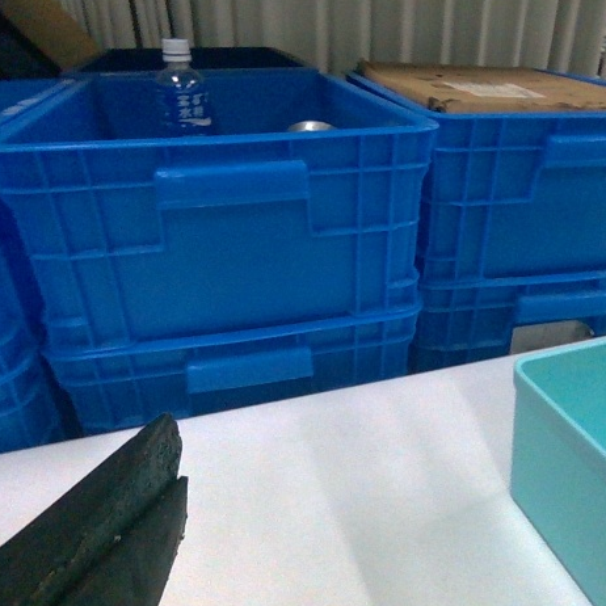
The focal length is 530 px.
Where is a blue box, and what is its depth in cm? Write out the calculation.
Position in the image: (259, 224)
Endpoints: (17, 222), (422, 174)
Apparent span = sqrt((422 - 17)^2 + (222 - 174)^2) = 408 px
Physical span: about 29.1 cm
Depth = focal length * physical span / apparent span = 530 * 29.1 / 408 = 37.8 cm
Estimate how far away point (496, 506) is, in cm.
34.9
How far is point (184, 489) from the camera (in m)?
0.10
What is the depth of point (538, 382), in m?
0.33
